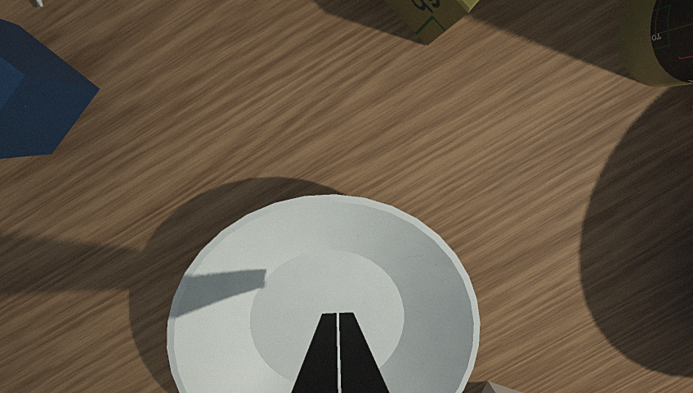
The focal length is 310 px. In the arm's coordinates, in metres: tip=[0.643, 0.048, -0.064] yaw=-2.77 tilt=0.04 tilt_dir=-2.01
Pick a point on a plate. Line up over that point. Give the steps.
Plate: pixel (310, 273)
Spot straight below the gripper: (334, 282)
Gap right in the image ~ -0.012 m
Gap up in the image ~ 0.006 m
Image right, in the arm's axes = (cos(yaw), sin(yaw)) = (cos(-2.77), sin(-2.77)) = (-0.932, -0.363)
Image up, in the arm's axes = (-sin(yaw), cos(yaw)) = (0.363, -0.932)
Move = gap right * image right + gap up * image up = -0.012 * (-0.932, -0.363) + 0.006 * (0.363, -0.932) = (0.013, -0.001) m
Target = tip + move = (0.643, 0.048) + (0.013, -0.001) = (0.656, 0.047) m
Length of the move = sqrt(0.013**2 + (-0.001)**2) = 0.013 m
Lined up before the move (within 0.02 m)? 0.013 < 0.02, so yes
